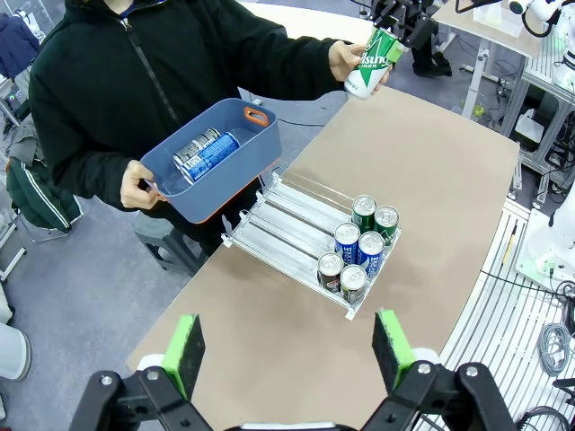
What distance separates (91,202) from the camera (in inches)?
88.25

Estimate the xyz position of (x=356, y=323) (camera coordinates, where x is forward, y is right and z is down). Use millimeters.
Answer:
(679, 148, 236)

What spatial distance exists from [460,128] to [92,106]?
3.407ft

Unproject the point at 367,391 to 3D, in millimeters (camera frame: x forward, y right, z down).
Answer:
(600, 166, 367)

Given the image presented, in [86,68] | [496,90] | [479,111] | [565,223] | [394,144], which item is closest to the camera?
[86,68]

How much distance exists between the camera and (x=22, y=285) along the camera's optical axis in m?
1.919

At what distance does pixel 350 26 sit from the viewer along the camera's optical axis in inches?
53.17

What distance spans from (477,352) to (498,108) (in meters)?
2.234

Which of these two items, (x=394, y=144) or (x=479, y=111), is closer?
(x=394, y=144)

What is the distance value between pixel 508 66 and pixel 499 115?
87.0 cm

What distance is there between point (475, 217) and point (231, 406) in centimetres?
76.0

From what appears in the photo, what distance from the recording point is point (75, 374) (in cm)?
152.0

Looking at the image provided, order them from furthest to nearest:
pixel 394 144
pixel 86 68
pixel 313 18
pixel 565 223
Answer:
pixel 313 18 → pixel 394 144 → pixel 565 223 → pixel 86 68

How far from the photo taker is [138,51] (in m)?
0.576

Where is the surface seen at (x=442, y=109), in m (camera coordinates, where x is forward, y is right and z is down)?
(0.970, 0.520, -0.364)

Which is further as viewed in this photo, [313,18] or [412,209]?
[313,18]

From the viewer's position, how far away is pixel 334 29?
1.351 meters

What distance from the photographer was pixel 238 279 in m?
0.776

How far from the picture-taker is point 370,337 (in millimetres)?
659

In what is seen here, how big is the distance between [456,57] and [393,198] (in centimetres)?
259.5

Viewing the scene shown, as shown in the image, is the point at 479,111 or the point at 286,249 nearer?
the point at 286,249

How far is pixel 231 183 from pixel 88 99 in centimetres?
37.2

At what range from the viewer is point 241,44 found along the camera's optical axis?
72.3 cm
